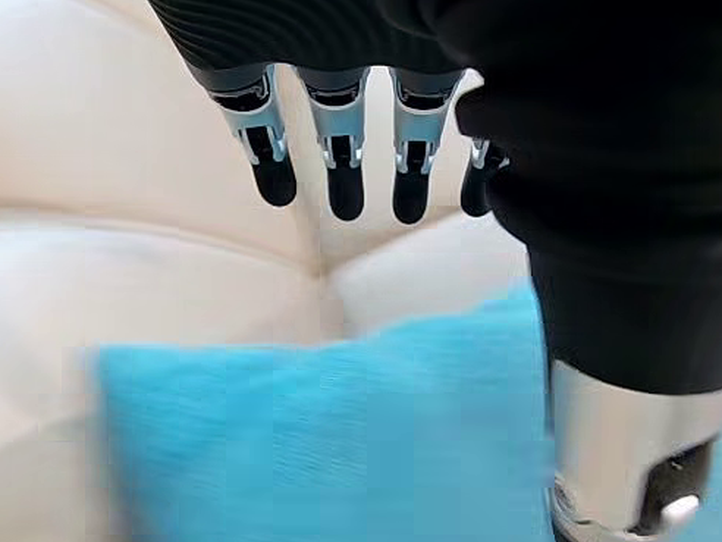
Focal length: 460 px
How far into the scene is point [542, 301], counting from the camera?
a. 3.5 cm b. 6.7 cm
b
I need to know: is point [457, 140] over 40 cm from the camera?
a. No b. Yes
b
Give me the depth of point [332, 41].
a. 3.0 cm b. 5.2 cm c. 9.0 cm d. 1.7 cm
c
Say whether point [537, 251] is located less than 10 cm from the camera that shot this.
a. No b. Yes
b
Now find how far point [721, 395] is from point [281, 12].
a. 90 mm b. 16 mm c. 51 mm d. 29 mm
a
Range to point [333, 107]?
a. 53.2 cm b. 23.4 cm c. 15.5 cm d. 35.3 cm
c
